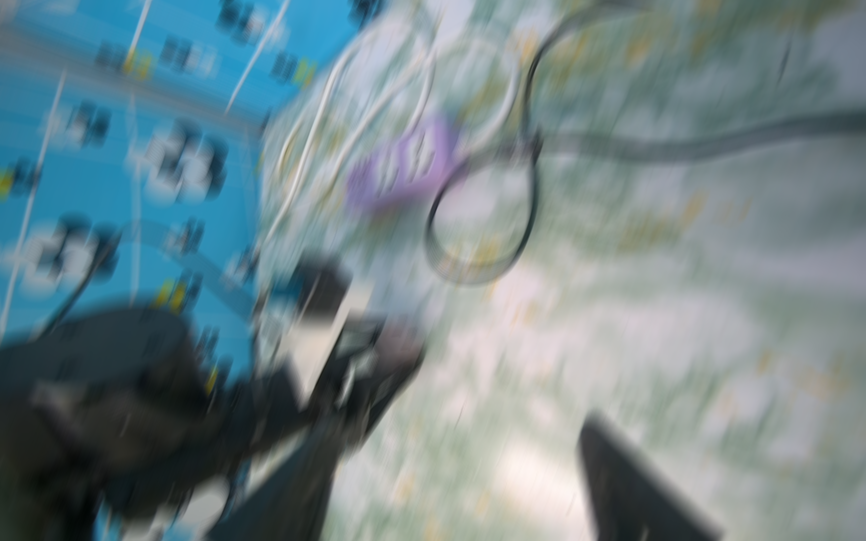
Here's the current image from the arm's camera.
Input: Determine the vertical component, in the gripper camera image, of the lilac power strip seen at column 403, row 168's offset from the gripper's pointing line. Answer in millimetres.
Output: up by 36 mm
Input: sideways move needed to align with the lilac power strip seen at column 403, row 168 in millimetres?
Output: left by 47 mm
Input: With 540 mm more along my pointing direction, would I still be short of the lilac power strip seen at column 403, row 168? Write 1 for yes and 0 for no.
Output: 0
